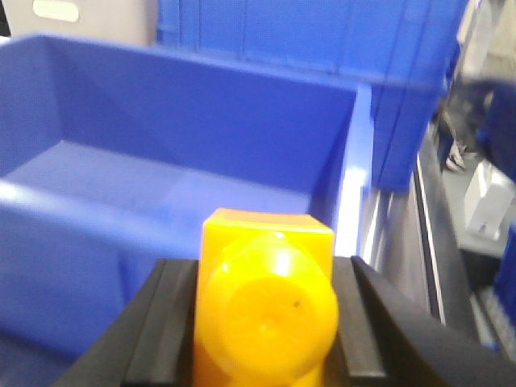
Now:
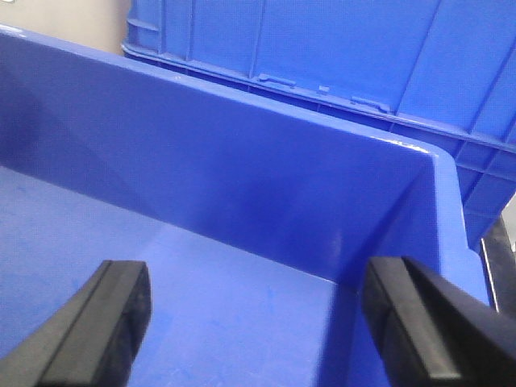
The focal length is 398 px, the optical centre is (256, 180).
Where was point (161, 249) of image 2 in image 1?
[187, 182]
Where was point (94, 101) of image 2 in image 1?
[137, 80]
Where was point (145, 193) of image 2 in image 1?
[173, 145]
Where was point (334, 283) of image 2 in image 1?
[310, 197]
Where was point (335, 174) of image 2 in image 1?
[300, 110]
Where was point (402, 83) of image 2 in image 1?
[340, 49]
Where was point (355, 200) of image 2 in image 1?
[315, 127]
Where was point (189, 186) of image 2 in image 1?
[203, 135]
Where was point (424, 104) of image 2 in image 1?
[356, 62]
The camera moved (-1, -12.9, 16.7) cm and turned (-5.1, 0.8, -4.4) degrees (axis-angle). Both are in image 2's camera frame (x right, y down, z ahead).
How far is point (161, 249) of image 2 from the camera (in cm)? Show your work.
Match in image 1: (187, 182)
Lens distortion: small
Without the rotation = (187, 182) rotated by (5.1, -0.8, 4.4) degrees = (182, 141)
Parallax in y = 141 - 249 = -108 px
Pixels from centre = 141 - 180 = -39 px
Depth = (focal length * move down - pixels from centre * move ahead) / parallax = (398 * (-12.9) - (-39) * 16.7) / (-108) = (-5134.2 - (-651.3)) / (-108) = -4482.9 / (-108) = 41.5 cm
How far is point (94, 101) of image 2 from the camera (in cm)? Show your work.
Match in image 1: (137, 80)
Lens distortion: small
Without the rotation = (137, 80) rotated by (5.1, -0.8, 4.4) degrees = (137, 31)
Parallax in y = 31 - 101 = -70 px
Pixels from centre = 31 - 180 = -149 px
Depth = (focal length * move down - pixels from centre * move ahead) / parallax = (398 * (-12.9) - (-149) * 16.7) / (-70) = (-5134.2 - (-2488.3)) / (-70) = -2645.9 / (-70) = 37.8 cm
